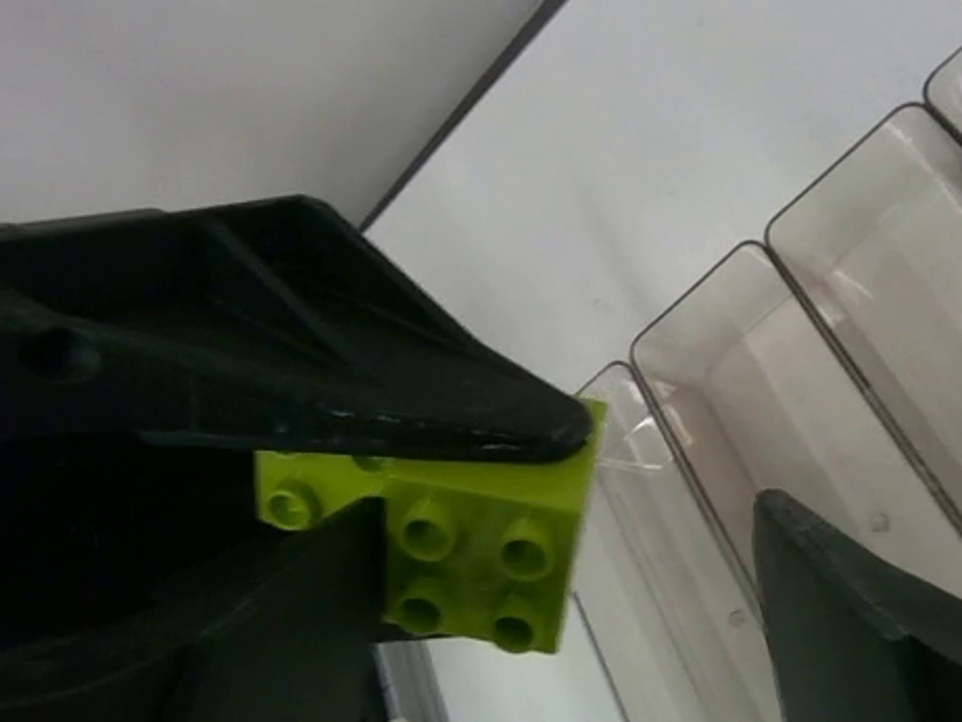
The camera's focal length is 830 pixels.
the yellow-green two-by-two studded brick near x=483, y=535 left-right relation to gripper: Left.
